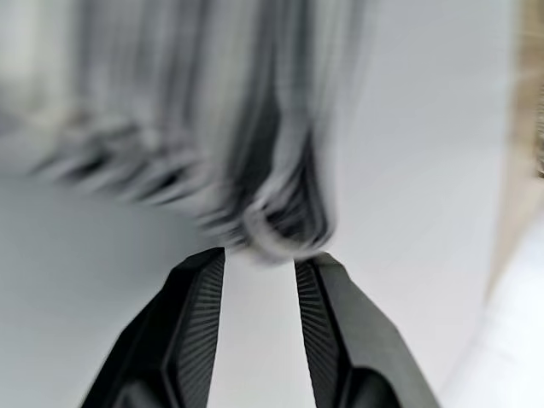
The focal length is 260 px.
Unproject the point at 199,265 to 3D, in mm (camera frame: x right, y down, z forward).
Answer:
(-21, 18, 75)

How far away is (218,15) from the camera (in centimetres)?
9.6

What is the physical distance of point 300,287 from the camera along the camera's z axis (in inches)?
3.14

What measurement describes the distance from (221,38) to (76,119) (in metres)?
0.06

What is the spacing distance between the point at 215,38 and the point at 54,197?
0.243ft

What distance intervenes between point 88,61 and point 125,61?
0.40 inches

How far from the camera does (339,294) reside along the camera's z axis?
0.06 metres

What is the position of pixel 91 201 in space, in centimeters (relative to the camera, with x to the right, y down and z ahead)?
(-5.4, -0.1, 7.7)

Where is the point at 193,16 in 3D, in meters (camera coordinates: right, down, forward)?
(-0.027, -0.064, 0.093)

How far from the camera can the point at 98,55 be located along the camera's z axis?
8.1cm

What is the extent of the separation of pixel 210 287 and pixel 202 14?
0.09 meters

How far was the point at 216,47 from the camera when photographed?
0.317 feet

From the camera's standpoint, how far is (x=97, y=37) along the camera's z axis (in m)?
0.08

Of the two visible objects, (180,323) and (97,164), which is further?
(97,164)

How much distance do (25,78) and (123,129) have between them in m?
0.03

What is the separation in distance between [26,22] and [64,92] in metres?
0.02

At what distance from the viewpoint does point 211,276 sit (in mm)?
75

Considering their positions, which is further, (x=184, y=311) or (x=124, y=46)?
(x=124, y=46)

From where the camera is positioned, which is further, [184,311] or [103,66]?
[103,66]

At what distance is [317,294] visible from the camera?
6.5 cm

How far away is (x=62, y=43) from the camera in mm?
77
